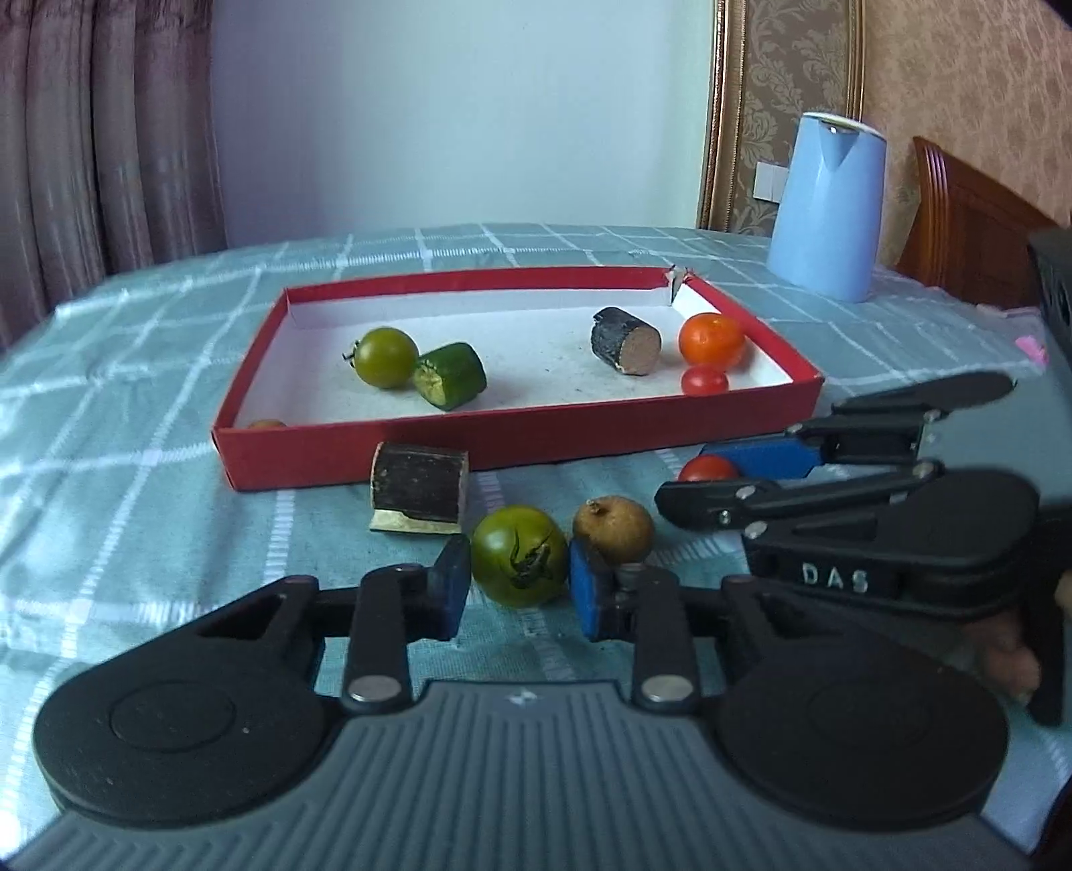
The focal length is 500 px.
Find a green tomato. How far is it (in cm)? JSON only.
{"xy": [519, 549], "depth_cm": 14.5}
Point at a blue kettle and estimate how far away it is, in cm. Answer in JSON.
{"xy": [824, 243], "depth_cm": 50.4}
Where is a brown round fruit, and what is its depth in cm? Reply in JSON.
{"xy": [616, 524], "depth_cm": 15.6}
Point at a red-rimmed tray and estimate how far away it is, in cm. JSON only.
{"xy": [299, 367], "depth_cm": 29.6}
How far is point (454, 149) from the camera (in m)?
1.052
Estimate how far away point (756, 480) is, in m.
0.161
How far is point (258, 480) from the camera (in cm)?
19.7
